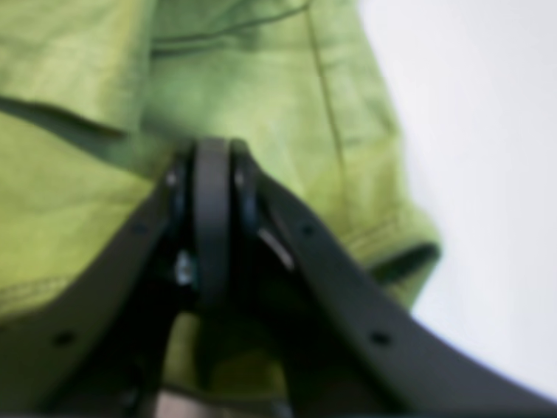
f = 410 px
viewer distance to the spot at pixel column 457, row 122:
13.5cm.
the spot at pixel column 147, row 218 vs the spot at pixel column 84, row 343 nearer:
The spot at pixel column 84, row 343.
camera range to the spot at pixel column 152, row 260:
7.6cm.
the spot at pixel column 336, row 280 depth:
7.2cm.
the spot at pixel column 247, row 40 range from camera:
13.3cm.
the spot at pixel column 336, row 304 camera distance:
6.6cm.
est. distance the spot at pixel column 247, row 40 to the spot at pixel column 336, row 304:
9.9cm.
